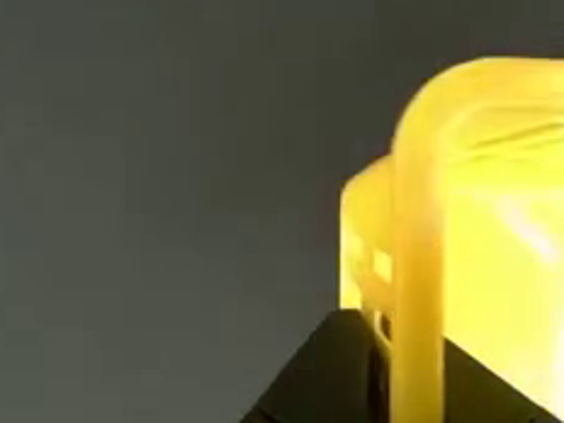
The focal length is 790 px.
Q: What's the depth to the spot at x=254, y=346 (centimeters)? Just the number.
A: 22.0
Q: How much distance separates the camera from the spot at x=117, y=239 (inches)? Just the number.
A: 8.7
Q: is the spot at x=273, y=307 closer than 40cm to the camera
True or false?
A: true
